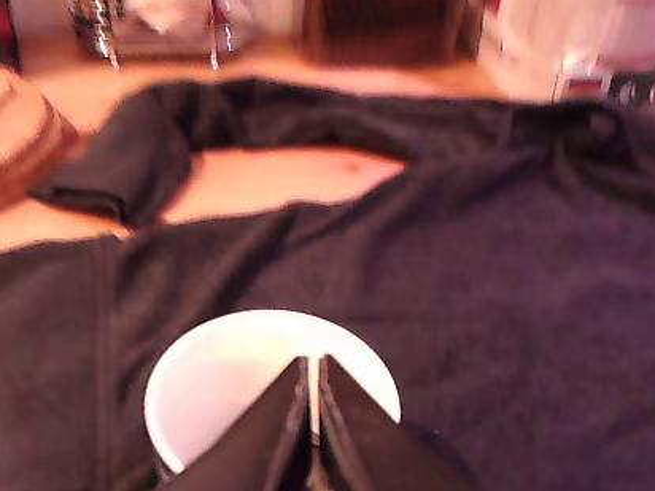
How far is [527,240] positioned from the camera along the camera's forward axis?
0.455 meters

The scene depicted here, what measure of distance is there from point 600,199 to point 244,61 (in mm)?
336

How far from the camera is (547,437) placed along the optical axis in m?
0.334

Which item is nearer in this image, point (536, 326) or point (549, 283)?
point (536, 326)

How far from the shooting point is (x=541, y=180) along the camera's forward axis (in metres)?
0.512

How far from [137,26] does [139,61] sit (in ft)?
0.107

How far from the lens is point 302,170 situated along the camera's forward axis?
0.510m

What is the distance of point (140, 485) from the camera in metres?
0.286

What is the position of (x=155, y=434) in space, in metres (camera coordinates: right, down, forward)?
(-0.052, 0.057, 0.216)

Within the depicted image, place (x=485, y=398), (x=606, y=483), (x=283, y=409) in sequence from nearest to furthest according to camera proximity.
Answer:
(x=283, y=409)
(x=606, y=483)
(x=485, y=398)

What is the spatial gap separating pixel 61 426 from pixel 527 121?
1.220ft

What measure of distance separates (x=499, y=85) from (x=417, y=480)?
24.04 inches

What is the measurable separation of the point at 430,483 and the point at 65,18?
678 millimetres

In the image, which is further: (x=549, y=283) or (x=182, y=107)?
(x=182, y=107)

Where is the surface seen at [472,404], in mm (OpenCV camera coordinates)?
(68, 74, 344)

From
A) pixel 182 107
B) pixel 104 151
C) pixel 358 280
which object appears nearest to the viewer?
pixel 358 280

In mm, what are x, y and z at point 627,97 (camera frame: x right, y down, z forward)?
(235, -117, 579)

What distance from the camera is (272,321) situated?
265 mm

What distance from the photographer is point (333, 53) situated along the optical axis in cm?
65.7

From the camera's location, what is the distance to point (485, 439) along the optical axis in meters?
0.329

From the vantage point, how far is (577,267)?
43.7 centimetres

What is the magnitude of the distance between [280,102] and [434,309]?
0.761ft

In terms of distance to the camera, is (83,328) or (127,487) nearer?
(127,487)
